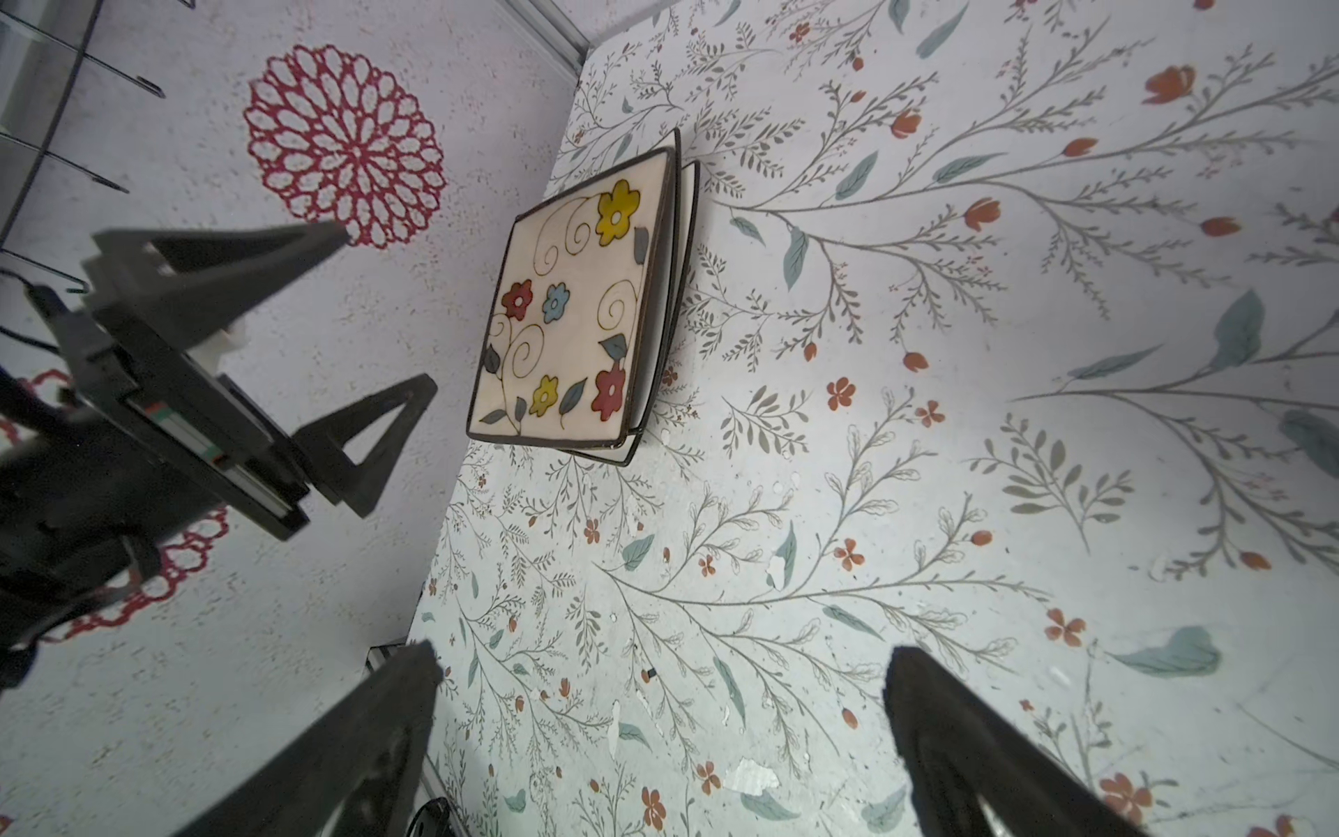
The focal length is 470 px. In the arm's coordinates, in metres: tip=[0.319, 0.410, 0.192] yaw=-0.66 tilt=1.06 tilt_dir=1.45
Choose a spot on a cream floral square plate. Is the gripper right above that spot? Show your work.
Cream floral square plate: pixel (569, 341)
Where the gripper would land: (911, 637)
Offset right in the picture ≈ -0.205 m
Offset up in the picture ≈ 0.199 m
Picture right, in the arm's axes = (cos(yaw), sin(yaw)) = (cos(-0.66), sin(-0.66)) = (0.790, -0.613)
Picture up, in the arm's axes = (-sin(yaw), cos(yaw)) = (0.613, 0.790)
Move = offset right * picture right + offset up * picture up = -0.205 * (0.790, -0.613) + 0.199 * (0.613, 0.790) = (-0.040, 0.283) m
Goal = tip + move = (0.319, 0.410) + (-0.040, 0.283) = (0.279, 0.693) m
Length of the move = sqrt((-0.040)^2 + 0.283^2) = 0.286 m
Lined up (within 0.02 m)? 0.286 >= 0.02, so no
